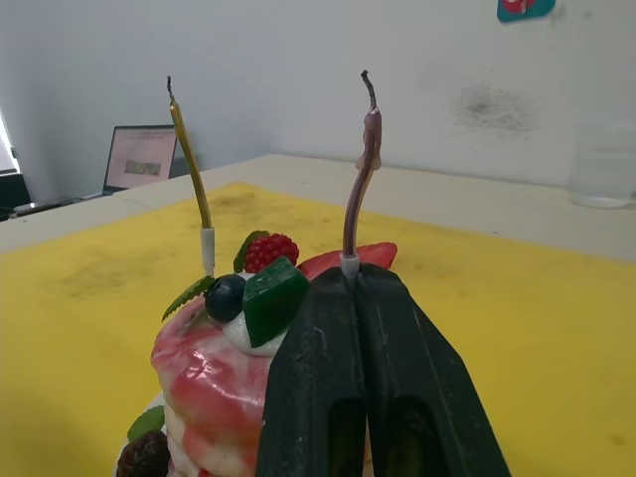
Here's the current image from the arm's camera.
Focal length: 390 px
Prompt: Tell me the distance between the cake located at <215, 383> and the surface at <253, 399>. (in cm)
Response: Close to 1.2 cm.

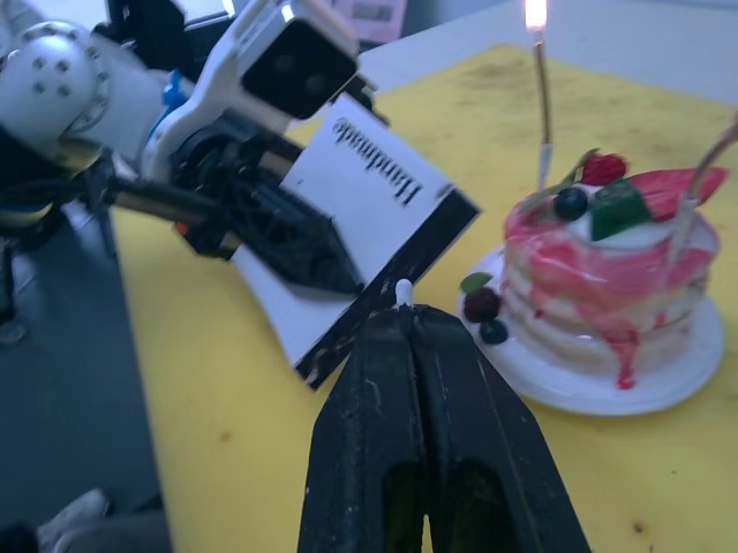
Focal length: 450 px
Prompt: Tell me the distance between the surface at <130, 108> and the match located at <401, 288>. (in cm)
Response: Close to 20.6 cm.

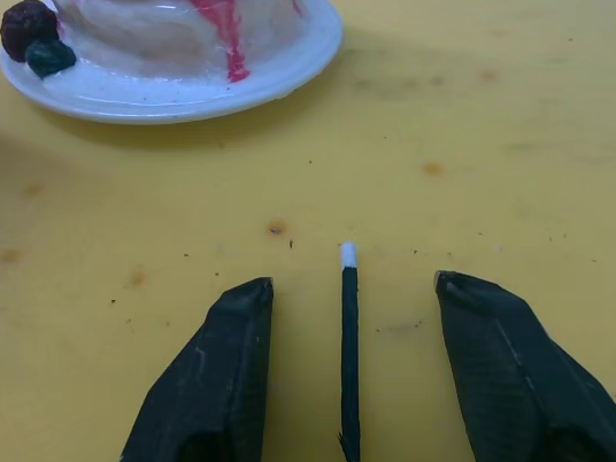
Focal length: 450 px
Prompt: Tell me the distance between the surface at <280, 131> and the surface at <462, 439>. (in cm)
Response: Close to 10.4 cm.

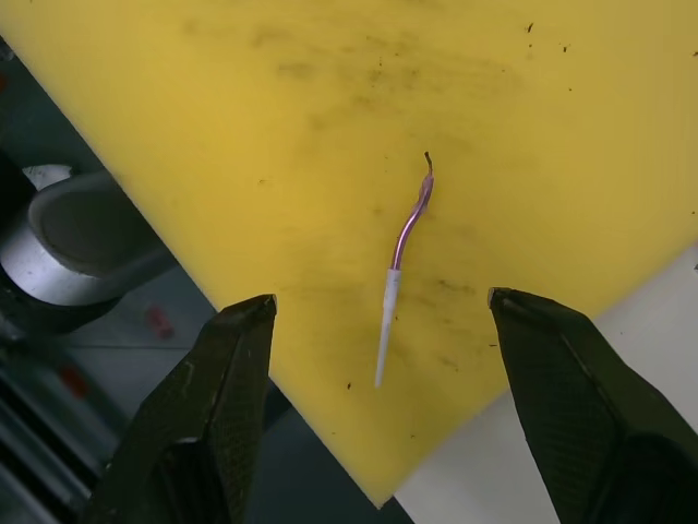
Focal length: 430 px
Prompt: Tell me the distance between the candle located at <392, 288> and the surface at <72, 76>. (in cm)
Response: Close to 13.8 cm.

